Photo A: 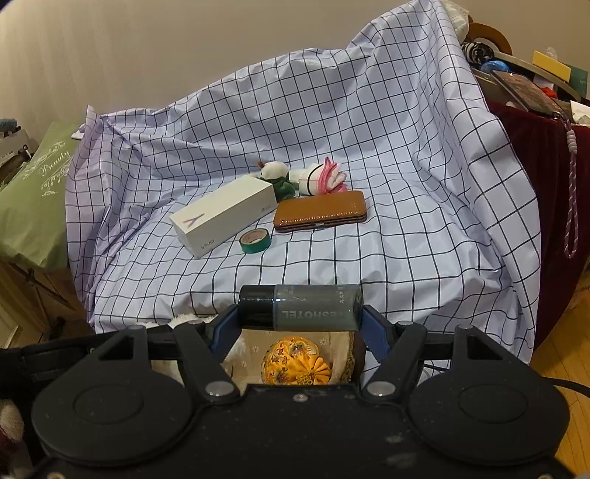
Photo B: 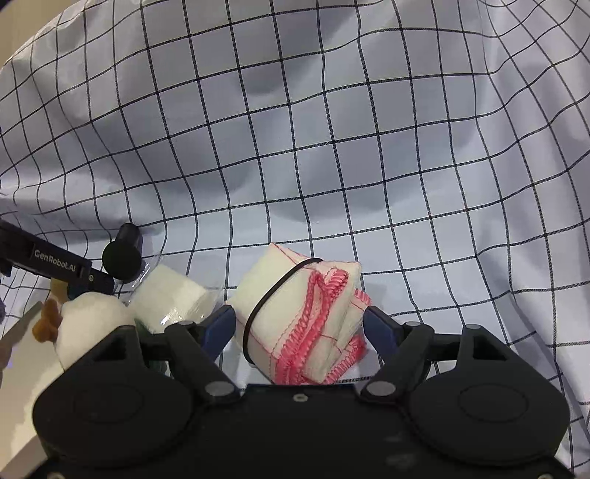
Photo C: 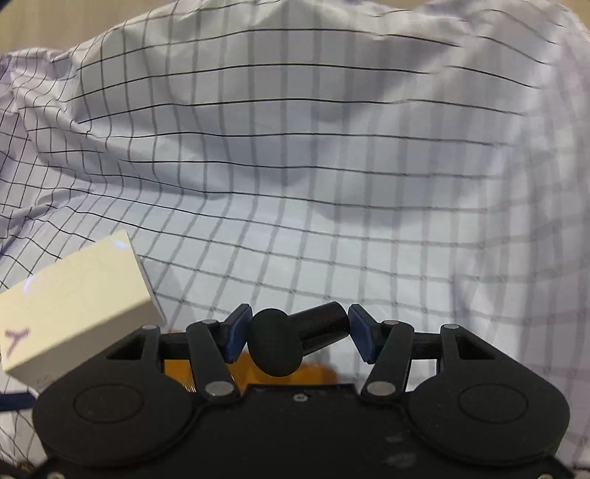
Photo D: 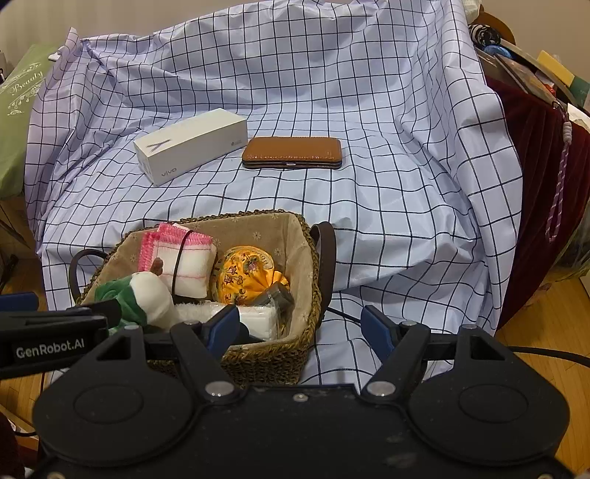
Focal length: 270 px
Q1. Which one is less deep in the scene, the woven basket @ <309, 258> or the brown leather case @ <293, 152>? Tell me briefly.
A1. Looks like the woven basket.

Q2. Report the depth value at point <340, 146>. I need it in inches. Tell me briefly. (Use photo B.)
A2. Looks like 8.0 inches.

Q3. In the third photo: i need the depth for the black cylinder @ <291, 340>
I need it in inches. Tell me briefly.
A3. I'd say 5.0 inches.

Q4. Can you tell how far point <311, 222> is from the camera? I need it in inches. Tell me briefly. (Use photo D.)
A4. 12.9 inches, roughly.

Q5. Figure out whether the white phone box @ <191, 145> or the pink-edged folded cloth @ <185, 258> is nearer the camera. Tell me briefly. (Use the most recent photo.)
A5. That's the pink-edged folded cloth.

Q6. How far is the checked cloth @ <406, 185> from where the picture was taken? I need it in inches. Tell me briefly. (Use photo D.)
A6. 14.4 inches from the camera.

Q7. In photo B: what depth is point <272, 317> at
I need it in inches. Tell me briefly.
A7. I'd estimate 5.0 inches.

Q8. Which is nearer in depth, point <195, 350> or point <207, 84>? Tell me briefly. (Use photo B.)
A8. I'd say point <195, 350>.

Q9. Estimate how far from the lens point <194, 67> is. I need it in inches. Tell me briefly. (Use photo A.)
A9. Looks like 22.0 inches.

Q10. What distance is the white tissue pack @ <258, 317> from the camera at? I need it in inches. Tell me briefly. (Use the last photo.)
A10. The camera is 9.2 inches from the white tissue pack @ <258, 317>.

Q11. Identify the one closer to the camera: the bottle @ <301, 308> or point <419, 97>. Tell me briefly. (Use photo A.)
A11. The bottle @ <301, 308> is closest.

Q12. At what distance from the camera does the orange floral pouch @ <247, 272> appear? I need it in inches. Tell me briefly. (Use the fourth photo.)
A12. It's 11.4 inches away.

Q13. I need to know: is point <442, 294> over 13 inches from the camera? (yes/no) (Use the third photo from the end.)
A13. No

